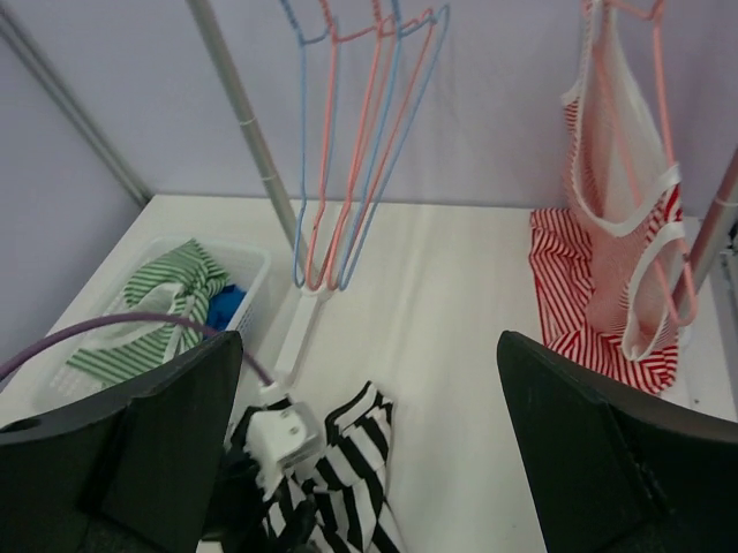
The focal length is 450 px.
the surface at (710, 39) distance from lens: 52.8 centimetres
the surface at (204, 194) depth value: 101.5 centimetres
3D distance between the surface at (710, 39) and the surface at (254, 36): 60.3 centimetres
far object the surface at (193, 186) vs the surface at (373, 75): the surface at (193, 186)
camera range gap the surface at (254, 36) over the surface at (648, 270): 30.9 centimetres
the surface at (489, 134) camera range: 70.7 centimetres
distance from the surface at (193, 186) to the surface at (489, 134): 65.6 centimetres
